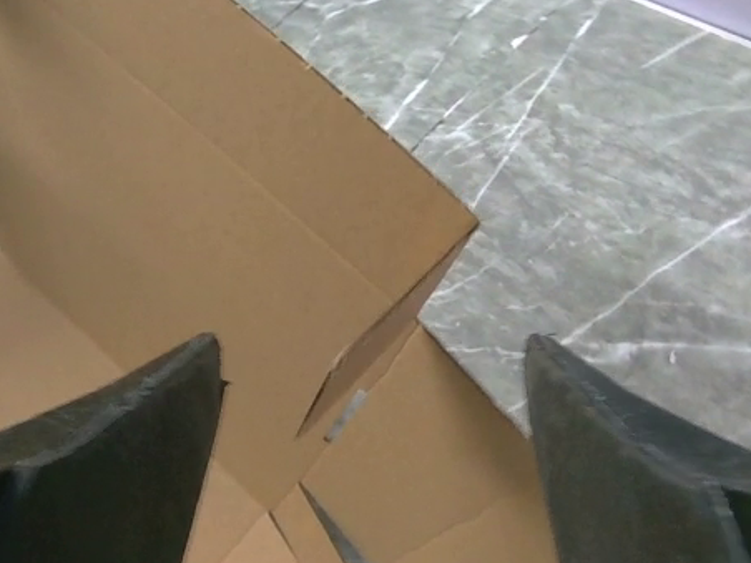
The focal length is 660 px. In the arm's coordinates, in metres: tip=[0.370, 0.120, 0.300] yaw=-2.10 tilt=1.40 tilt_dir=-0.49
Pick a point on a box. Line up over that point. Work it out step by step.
Box: at (170, 181)
Spot straight below the gripper: (447, 466)
Gap right in the picture ≈ -0.098 m
Gap up in the picture ≈ 0.100 m
Picture right, in the arm's axes = (cos(yaw), sin(yaw)) = (cos(-2.10), sin(-2.10)) = (-0.505, -0.863)
Picture up, in the arm's axes = (-sin(yaw), cos(yaw)) = (0.863, -0.505)
Move = gap right × picture right + gap up × picture up = -0.098 × (-0.505, -0.863) + 0.100 × (0.863, -0.505) = (0.136, 0.034) m
Target = tip + move = (0.370, 0.120) + (0.136, 0.034) = (0.506, 0.154) m
Distance to move = √(0.136² + 0.034²) = 0.140 m
Already lined up (within 0.02 m)? 0.140 ≥ 0.02, so no
